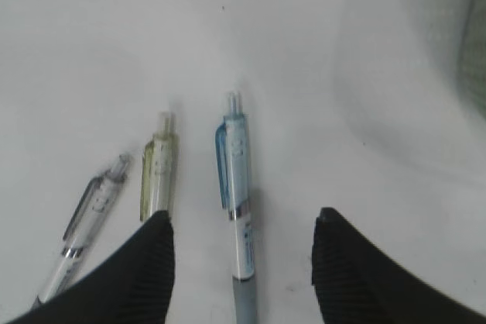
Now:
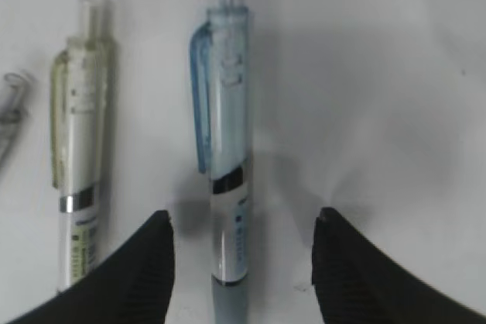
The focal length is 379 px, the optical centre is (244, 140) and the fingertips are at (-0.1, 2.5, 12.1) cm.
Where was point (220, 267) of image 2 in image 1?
[236, 268]
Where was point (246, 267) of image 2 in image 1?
[253, 269]
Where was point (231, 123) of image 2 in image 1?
[238, 177]
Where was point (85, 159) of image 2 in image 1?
[160, 200]
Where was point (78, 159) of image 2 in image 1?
[157, 199]
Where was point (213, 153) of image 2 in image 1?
[230, 196]
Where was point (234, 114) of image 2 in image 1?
[240, 172]
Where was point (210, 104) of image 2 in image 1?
[227, 167]
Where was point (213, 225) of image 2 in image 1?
[231, 240]
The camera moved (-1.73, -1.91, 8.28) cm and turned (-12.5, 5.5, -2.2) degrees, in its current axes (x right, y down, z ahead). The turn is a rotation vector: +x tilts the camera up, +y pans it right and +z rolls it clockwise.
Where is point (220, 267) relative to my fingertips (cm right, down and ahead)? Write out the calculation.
In image 1: (236, 268)
Lens distortion: small
Without the rotation = (236, 268) rotated by (12.5, -5.5, 2.2) degrees = (197, 180)
Parallax in y = 180 - 267 = -87 px
Pixels from centre = 180 - 140 = 40 px
Depth = (focal length * move down - pixels from centre * move ahead) / parallax = (379 * (-1.91) - 40 * 8.28) / (-87) = (-723.89 - 331.2) / (-87) = -1055.09 / (-87) = 12.1 cm
Right of the camera = (x - centre x) * depth / focal length = (220 - 244) * 12.1 / 379 = -0.8 cm
Down from the camera = (y - centre y) * depth / focal length = (267 - 140) * 12.1 / 379 = 4.1 cm
Offset = (right, down, depth) - fingertips = (-0.8, 4.1, 12.1) - (-0.1, 2.5, 12.1) = (-0.7, 1.6, 0.0) cm
Is that point where the fingertips would close? maybe
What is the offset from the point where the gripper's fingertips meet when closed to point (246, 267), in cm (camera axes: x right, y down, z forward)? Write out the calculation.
In image 1: (253, 269)
Lens distortion: small
Without the rotation = (253, 269) rotated by (12.5, -5.5, 2.2) degrees = (214, 182)
Parallax in y = 182 - 267 = -85 px
Pixels from centre = 182 - 140 = 42 px
Depth = (focal length * move down - pixels from centre * move ahead) / parallax = (379 * (-1.91) - 42 * 8.28) / (-85) = (-723.89 - 347.76) / (-85) = -1071.65 / (-85) = 12.6 cm
Right of the camera = (x - centre x) * depth / focal length = (246 - 244) * 12.6 / 379 = 0.1 cm
Down from the camera = (y - centre y) * depth / focal length = (267 - 140) * 12.6 / 379 = 4.2 cm
Offset = (right, down, depth) - fingertips = (0.1, 4.2, 12.6) - (-0.1, 2.5, 12.1) = (0.2, 1.7, 0.5) cm
Is that point where the fingertips would close? maybe
